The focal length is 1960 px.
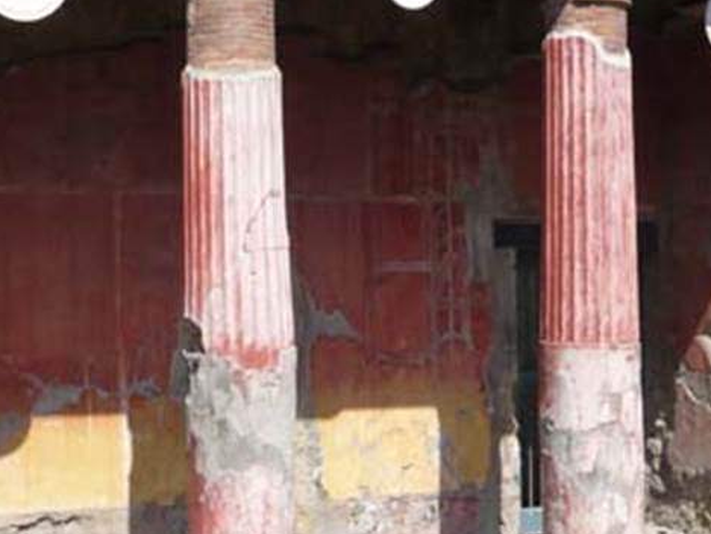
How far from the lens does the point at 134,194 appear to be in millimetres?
9689

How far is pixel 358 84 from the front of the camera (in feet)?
34.3

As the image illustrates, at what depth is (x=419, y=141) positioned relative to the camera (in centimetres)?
1066

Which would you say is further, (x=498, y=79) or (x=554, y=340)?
(x=498, y=79)

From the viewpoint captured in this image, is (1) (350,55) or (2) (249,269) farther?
(1) (350,55)

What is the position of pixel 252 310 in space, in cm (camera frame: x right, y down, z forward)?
(-42, 18, 795)

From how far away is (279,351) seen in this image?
7.99m

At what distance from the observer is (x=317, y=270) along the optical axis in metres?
10.3

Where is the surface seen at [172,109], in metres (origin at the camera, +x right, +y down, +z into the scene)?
(-0.92, -0.79, 9.83)

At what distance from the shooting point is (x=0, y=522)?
361 inches

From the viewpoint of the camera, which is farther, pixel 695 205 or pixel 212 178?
pixel 695 205

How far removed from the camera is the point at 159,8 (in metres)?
9.79

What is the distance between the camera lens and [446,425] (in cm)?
1068

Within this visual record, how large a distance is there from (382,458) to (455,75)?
214 centimetres

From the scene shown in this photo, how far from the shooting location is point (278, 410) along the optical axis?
794 centimetres

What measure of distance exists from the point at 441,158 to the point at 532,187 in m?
0.64

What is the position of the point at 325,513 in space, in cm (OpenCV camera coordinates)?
(-16, 128, 1019)

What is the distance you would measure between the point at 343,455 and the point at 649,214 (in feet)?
8.13

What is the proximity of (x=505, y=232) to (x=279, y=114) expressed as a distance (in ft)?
10.5

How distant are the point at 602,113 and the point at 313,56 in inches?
75.1

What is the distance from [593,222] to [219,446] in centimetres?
216
